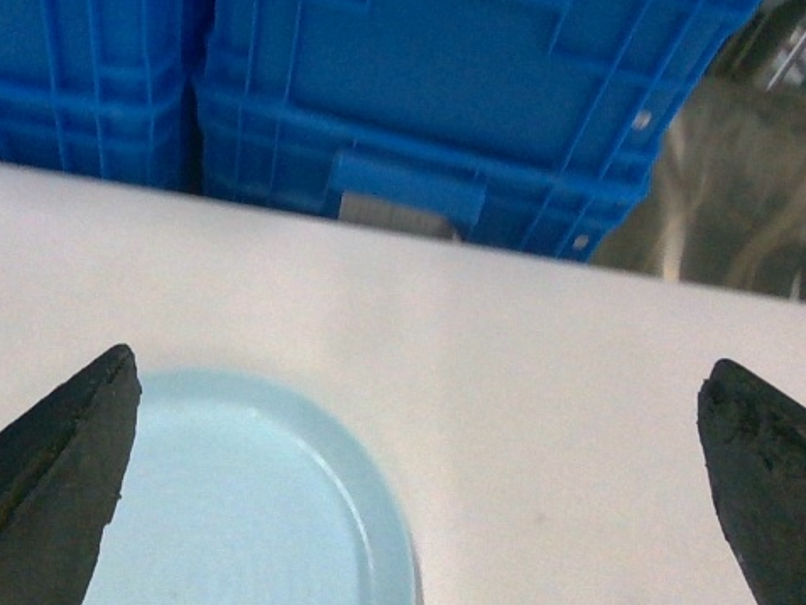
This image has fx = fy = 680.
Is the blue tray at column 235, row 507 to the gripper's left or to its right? left
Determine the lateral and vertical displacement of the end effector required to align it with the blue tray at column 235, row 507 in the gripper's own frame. 2.5 inches to the left / 7.5 inches down
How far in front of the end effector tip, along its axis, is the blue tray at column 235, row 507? 4.6 inches
